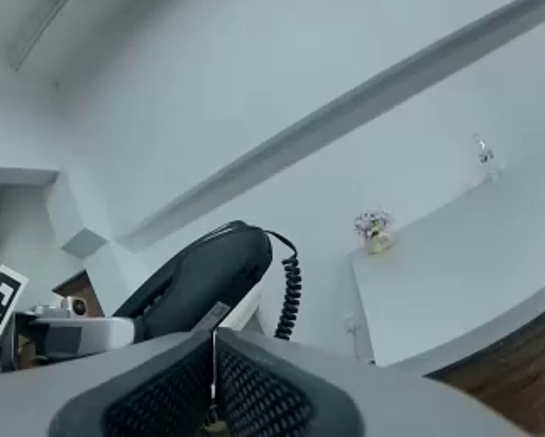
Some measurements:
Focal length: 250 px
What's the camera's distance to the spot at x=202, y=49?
I'd say 50.3 in.
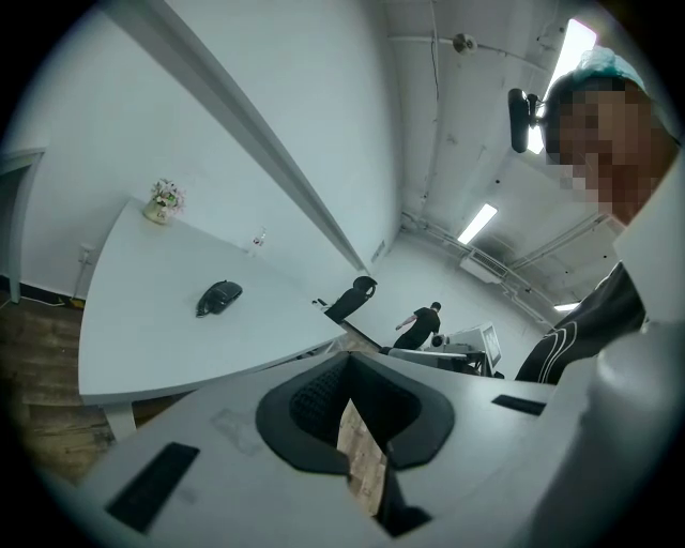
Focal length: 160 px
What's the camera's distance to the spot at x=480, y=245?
I'd say 113.6 in.
